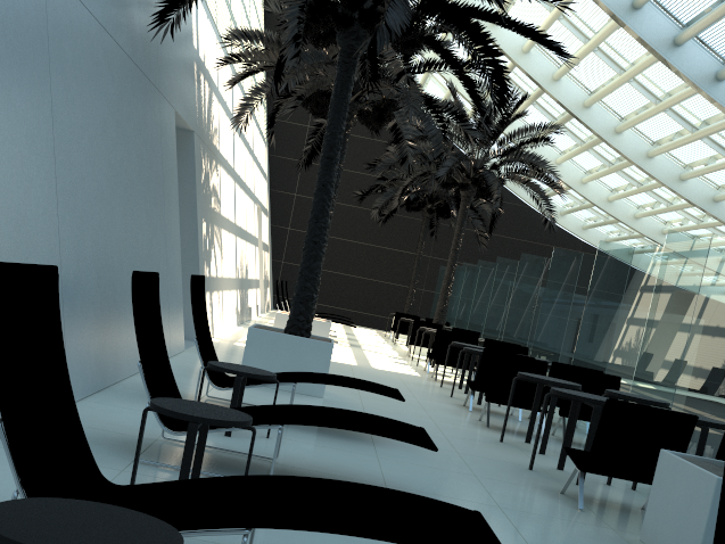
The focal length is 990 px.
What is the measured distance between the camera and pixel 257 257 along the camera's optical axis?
29149 millimetres

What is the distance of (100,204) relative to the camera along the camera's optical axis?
29.4 ft

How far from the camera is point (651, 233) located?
3033cm

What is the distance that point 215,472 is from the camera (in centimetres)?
613

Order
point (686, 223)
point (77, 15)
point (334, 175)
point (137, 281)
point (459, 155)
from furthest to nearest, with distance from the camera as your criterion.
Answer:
1. point (686, 223)
2. point (459, 155)
3. point (334, 175)
4. point (77, 15)
5. point (137, 281)

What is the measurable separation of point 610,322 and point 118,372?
7.69m

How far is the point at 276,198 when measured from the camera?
3655 centimetres

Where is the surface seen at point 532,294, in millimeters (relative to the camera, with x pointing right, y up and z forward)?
(3373, -462, 19993)

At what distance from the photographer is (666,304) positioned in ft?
37.7

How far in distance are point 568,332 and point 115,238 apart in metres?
9.55

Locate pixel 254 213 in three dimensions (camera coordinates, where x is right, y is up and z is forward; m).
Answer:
(-3.06, 1.62, 28.37)

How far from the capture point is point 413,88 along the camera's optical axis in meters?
16.3

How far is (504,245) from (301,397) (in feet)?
87.2

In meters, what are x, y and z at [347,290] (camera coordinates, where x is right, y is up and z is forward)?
(-0.55, -0.71, 36.58)

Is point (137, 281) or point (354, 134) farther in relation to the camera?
point (354, 134)

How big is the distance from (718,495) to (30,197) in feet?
15.8

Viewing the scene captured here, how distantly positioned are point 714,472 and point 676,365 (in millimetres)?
5398

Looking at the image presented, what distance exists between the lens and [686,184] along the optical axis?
79.5 ft

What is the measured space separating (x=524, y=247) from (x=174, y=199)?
81.7ft

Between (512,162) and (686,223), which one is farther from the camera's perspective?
(686,223)

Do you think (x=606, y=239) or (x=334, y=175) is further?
(x=606, y=239)

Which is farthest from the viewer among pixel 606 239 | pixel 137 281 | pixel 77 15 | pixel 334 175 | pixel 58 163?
pixel 606 239

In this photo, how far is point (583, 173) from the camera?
99.3ft
